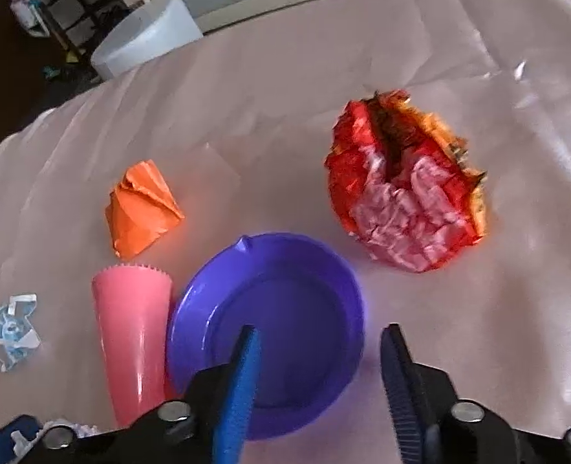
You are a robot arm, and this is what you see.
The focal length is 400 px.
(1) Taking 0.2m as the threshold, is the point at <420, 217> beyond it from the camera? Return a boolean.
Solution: False
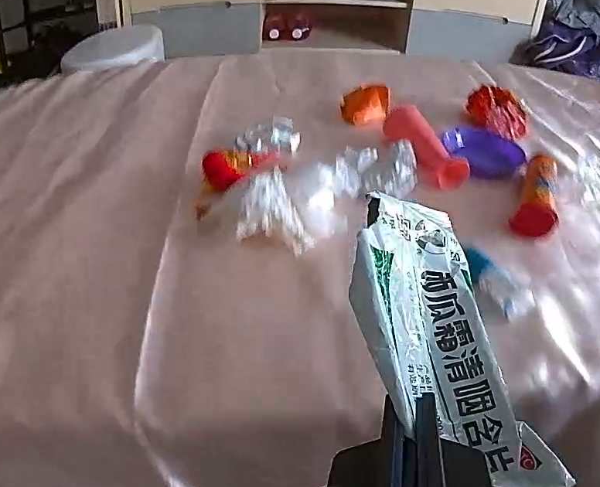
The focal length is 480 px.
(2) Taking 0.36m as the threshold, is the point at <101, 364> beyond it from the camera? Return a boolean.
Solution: False
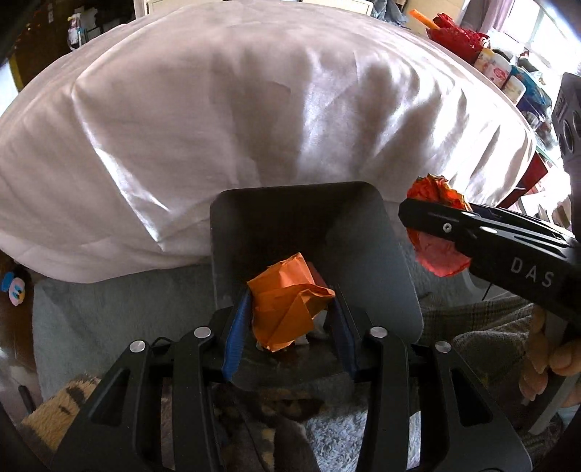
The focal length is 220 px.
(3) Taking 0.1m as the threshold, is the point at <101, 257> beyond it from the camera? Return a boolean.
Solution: True
